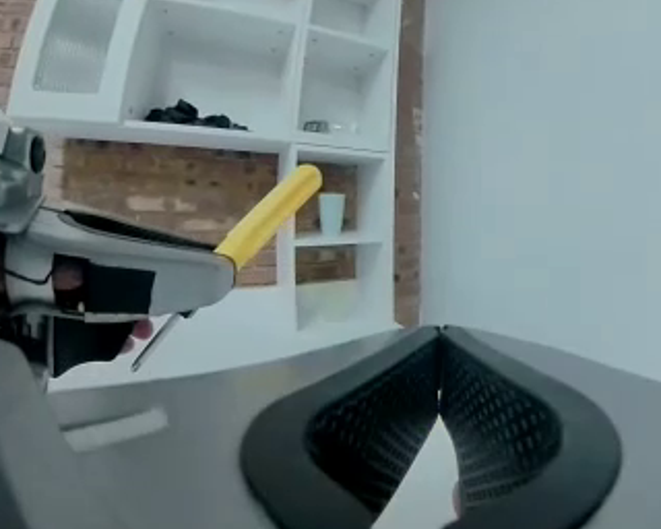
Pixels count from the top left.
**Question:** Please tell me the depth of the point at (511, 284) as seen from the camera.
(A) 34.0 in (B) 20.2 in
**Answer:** (A)

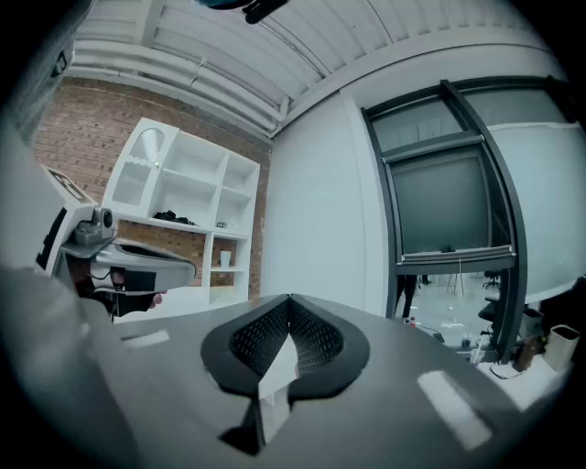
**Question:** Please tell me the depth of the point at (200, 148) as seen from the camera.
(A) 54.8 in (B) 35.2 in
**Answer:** (B)

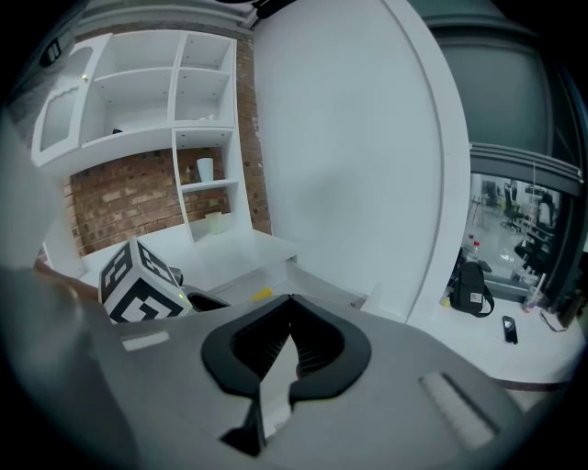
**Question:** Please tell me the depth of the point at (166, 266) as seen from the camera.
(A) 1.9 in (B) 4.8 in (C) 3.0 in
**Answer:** (B)

